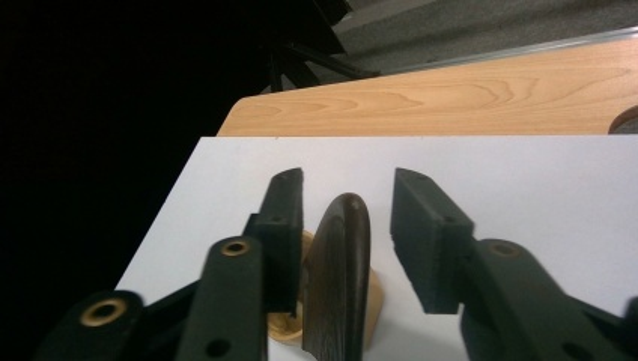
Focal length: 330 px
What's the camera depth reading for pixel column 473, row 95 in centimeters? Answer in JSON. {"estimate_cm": 30.6}
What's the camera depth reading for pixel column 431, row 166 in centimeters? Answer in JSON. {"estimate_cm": 27.1}
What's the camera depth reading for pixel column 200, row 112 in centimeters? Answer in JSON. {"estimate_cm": 123.6}
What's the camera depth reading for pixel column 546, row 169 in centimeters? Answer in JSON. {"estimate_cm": 21.7}
